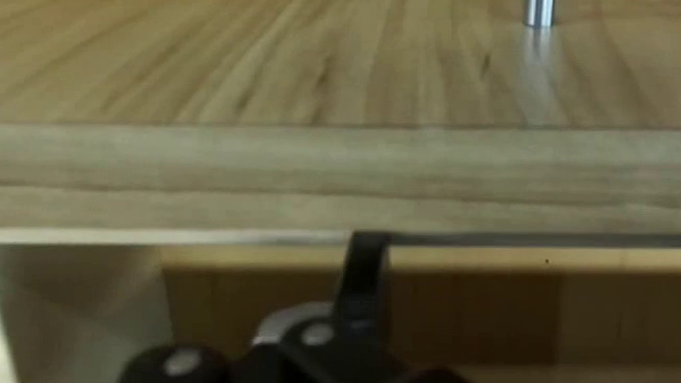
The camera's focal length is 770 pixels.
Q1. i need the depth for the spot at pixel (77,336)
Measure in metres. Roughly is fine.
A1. About 0.21 metres.

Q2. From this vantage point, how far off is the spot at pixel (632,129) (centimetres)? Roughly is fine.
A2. That's 12 centimetres.

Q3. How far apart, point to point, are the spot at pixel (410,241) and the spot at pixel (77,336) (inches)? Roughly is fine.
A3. ~4 inches

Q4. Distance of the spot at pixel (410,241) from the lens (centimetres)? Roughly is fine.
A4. The spot at pixel (410,241) sits about 14 centimetres away.

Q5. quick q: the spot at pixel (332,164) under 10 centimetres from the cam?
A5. no

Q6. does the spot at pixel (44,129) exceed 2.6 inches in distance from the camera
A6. yes

